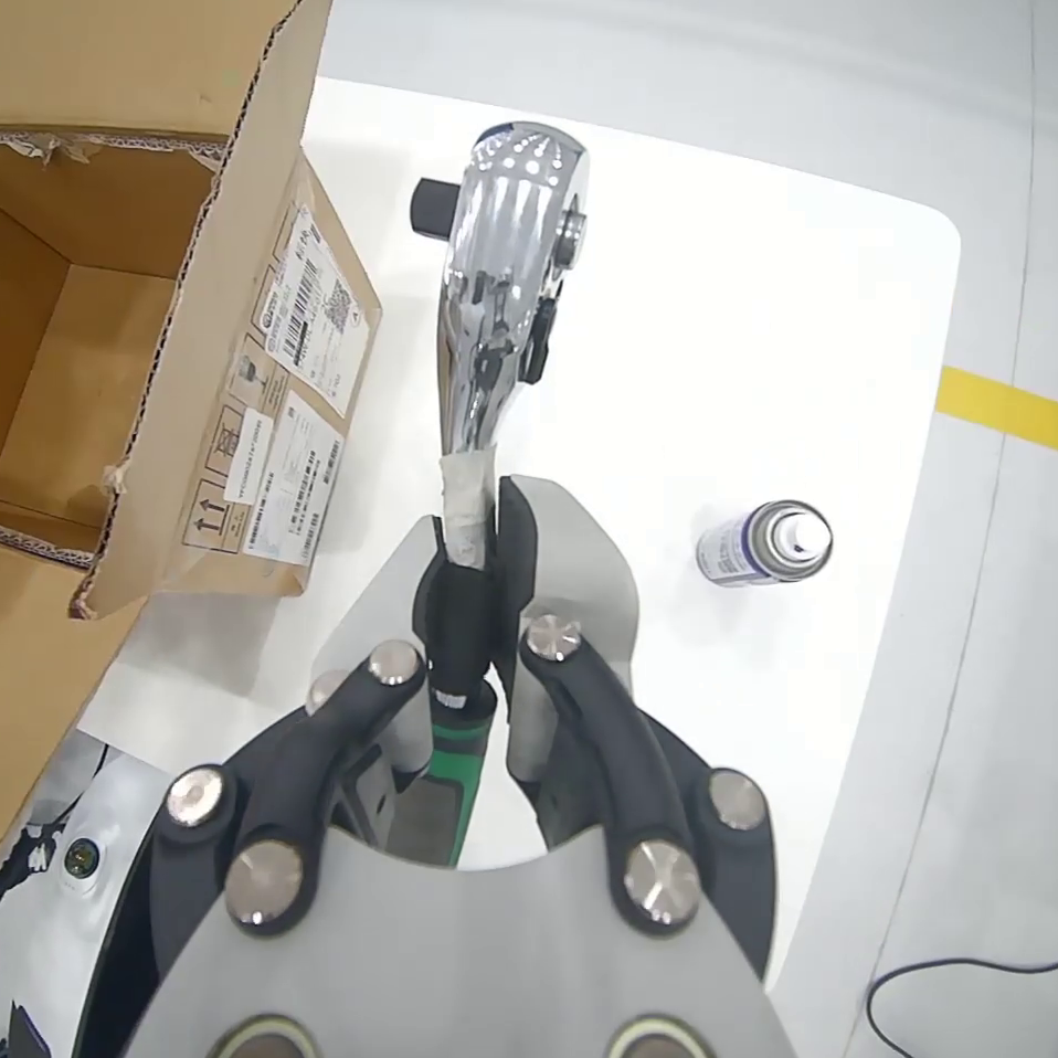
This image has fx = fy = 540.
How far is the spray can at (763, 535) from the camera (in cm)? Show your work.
Physical size ≈ 4.4 cm
Endpoints: (761, 504), (767, 585)
Size in pixels = √((767 - 761)² + (585 - 504)²) = 81 px
Depth = focal length × physical size / size in pixels = 540 × 4.4 / 81 = 29.3 cm
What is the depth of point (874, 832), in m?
0.868
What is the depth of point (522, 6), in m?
1.205
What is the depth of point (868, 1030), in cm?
83.1
